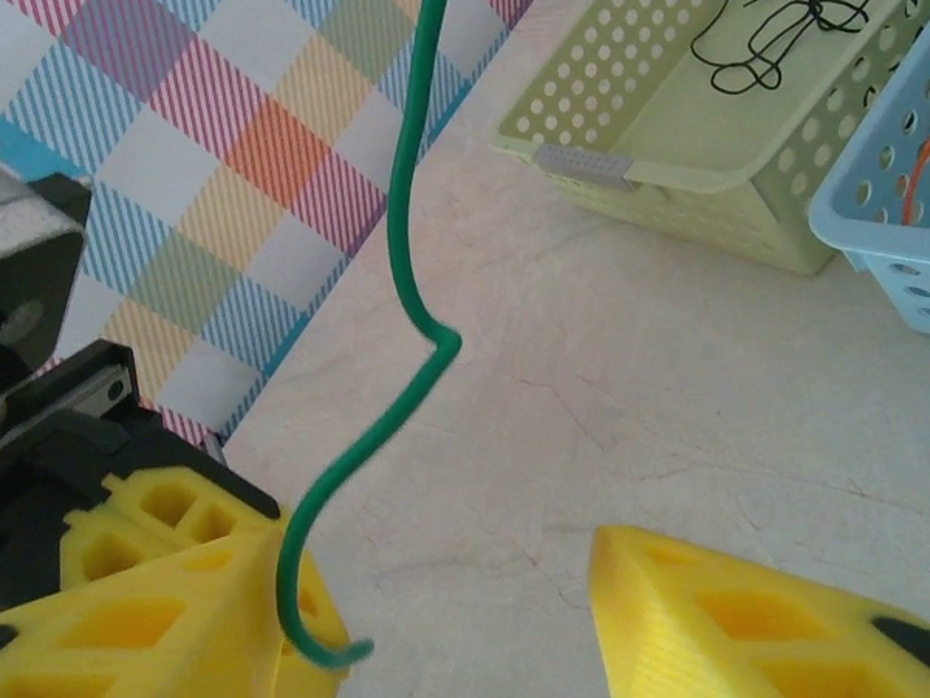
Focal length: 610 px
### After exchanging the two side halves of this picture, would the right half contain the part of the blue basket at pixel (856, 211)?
no

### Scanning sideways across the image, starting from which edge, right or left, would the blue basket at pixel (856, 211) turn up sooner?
right

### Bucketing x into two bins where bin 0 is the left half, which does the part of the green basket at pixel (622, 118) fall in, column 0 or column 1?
column 1

